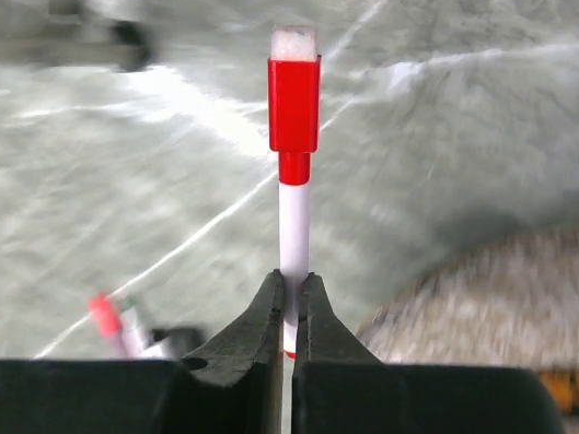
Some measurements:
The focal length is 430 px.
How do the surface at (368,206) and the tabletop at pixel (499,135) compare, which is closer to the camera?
tabletop at pixel (499,135)
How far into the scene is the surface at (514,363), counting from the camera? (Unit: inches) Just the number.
7.7
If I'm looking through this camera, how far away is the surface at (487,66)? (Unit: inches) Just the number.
6.5
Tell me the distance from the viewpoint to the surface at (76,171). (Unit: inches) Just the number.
9.8
